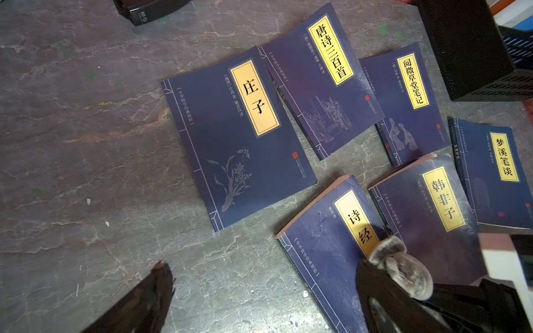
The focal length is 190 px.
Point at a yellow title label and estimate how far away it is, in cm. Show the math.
Position in the image: (321, 30)
Edges: (321, 55), (340, 45)
Size in the image = sqrt((340 - 321)**2 + (55 - 45)**2) = 21 px
Real size ~ 3.2 cm
Depth = focal length * real size / size in the image = 190 * 3.2 / 21 = 29.0 cm
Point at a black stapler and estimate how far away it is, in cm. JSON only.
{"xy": [141, 12], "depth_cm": 23.7}
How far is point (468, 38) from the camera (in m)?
0.360
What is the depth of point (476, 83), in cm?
35.6
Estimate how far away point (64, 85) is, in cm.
21.2
